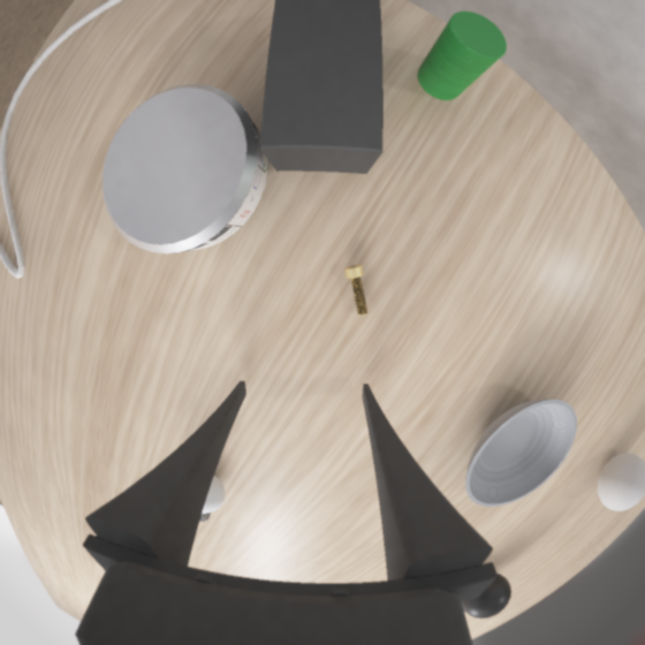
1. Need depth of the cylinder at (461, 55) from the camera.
3.4 inches.
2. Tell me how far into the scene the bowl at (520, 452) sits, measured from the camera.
7.7 inches.
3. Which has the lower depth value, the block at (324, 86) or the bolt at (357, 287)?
The block.
